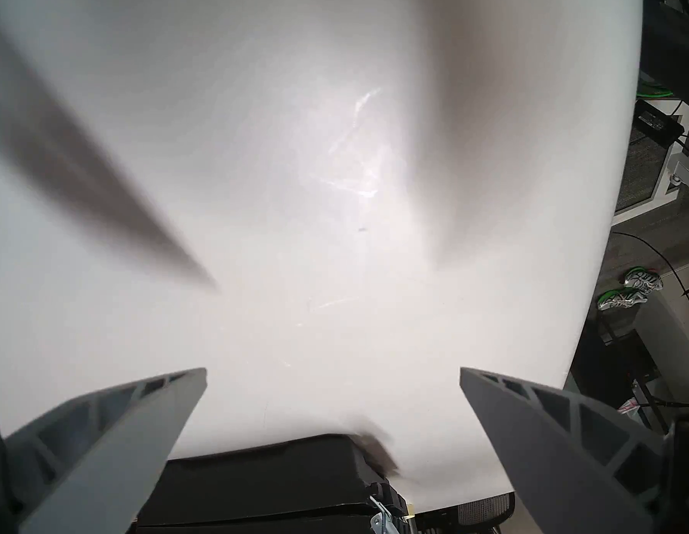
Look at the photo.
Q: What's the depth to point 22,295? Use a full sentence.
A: In camera coordinates, point 22,295 has a depth of 5.1 inches.
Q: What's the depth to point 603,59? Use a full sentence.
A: In camera coordinates, point 603,59 has a depth of 3.7 inches.
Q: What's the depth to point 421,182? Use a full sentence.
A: In camera coordinates, point 421,182 has a depth of 4.6 inches.
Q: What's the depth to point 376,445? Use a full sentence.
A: In camera coordinates, point 376,445 has a depth of 13.6 inches.
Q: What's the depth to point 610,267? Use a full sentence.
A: In camera coordinates, point 610,267 has a depth of 72.8 inches.
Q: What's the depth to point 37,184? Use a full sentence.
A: In camera coordinates, point 37,184 has a depth of 3.8 inches.
